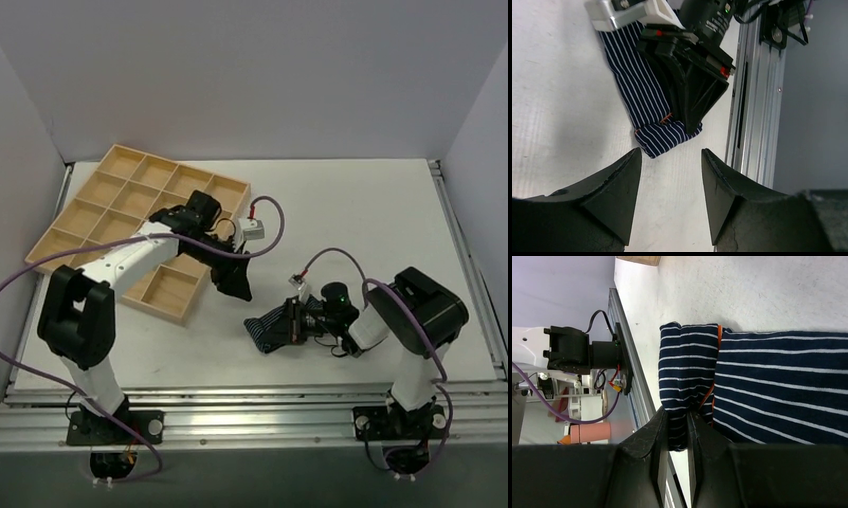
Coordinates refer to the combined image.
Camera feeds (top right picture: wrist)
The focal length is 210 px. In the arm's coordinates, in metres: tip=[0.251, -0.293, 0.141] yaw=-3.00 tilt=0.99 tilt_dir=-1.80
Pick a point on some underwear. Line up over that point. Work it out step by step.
Underwear: pixel (635, 84)
Going straight down, the gripper lands at: (627, 142)
Gap right in the picture ≈ 0.008 m
Gap up in the picture ≈ 0.075 m
Picture right, in the arm's axes = (cos(yaw), sin(yaw)) = (cos(-3.00), sin(-3.00)) = (-0.990, -0.141)
Picture up, in the arm's axes = (-sin(yaw), cos(yaw)) = (0.141, -0.990)
Move = gap right × picture right + gap up × picture up = 0.008 × (-0.990, -0.141) + 0.075 × (0.141, -0.990) = (0.003, -0.075) m
New position = tip + move = (0.251, -0.293) + (0.003, -0.075) = (0.254, -0.368) m
Distance to move = √(0.003² + (-0.075)²) = 0.075 m
Lined up before the move (within 0.02 m)? 0.075 ≥ 0.02, so no
